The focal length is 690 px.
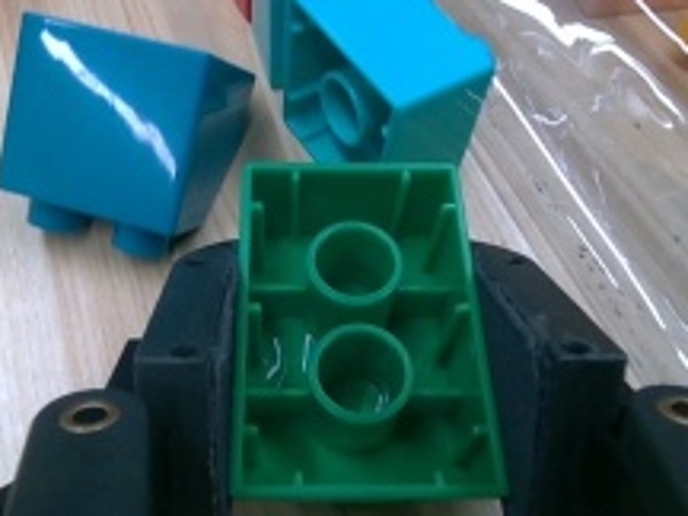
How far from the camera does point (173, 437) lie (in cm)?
6.5

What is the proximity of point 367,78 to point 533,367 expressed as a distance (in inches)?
2.07

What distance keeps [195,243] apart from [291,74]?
3.4 cm

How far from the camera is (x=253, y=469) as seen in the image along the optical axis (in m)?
0.075

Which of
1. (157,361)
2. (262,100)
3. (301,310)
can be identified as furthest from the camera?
(262,100)

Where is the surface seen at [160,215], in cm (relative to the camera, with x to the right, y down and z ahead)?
(-2.9, -0.7, 10.6)

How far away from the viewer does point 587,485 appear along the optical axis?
2.78 inches

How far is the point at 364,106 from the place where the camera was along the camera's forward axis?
108mm

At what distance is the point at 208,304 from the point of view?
0.074 m

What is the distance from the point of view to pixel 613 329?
120 mm

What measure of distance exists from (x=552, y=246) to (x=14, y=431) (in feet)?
0.312

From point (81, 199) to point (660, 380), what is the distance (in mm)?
97

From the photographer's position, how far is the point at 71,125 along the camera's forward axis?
0.341 feet

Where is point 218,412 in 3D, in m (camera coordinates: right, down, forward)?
(-0.012, 0.015, 0.067)

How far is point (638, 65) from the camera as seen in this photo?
0.154 metres

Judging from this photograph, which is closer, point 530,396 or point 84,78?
point 530,396

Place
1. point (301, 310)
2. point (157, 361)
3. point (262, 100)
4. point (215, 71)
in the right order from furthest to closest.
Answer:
1. point (262, 100)
2. point (215, 71)
3. point (301, 310)
4. point (157, 361)

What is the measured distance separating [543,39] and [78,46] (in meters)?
0.101

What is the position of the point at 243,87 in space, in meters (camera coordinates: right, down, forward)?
(-0.018, -0.030, 0.122)

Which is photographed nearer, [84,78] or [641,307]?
[84,78]

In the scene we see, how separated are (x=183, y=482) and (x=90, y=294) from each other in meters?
0.058

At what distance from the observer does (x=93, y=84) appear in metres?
0.102

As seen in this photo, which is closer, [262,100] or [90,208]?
[90,208]
